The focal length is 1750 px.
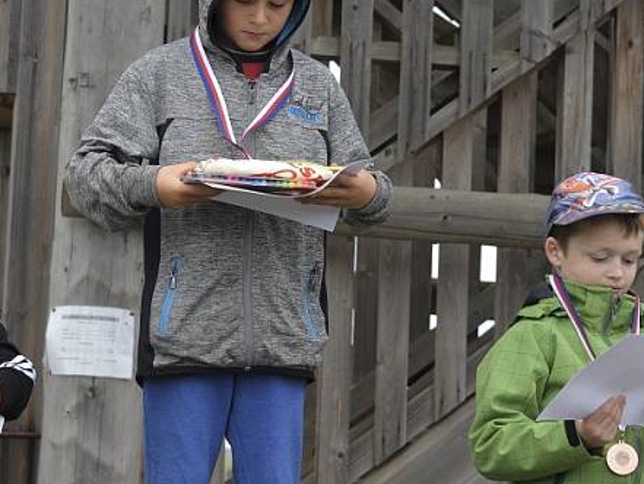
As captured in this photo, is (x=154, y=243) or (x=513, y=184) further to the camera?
(x=513, y=184)

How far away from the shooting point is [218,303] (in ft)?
12.9

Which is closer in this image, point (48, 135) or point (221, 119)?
point (221, 119)

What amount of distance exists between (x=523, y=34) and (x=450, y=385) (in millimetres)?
1363

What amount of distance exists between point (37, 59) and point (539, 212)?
2.15 metres

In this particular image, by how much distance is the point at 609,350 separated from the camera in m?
3.77

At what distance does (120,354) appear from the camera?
13.4ft

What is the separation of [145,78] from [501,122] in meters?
2.93

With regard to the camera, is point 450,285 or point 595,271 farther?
point 450,285

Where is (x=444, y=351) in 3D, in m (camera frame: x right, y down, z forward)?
(0.46, 0.41, 6.59)

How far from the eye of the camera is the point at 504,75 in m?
6.66

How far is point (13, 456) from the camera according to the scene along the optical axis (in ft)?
22.4

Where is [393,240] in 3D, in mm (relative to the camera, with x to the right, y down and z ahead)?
(264, -5, 6444)

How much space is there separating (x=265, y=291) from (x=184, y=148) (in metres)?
0.38

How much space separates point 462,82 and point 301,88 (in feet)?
8.24

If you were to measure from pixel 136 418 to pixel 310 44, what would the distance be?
2.63 meters

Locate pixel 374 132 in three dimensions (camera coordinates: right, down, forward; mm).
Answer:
(201, -418, 6675)

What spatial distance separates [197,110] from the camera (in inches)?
160

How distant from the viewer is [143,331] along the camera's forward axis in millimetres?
4039

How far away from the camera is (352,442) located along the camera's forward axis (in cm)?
686

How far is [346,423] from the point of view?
6398 mm
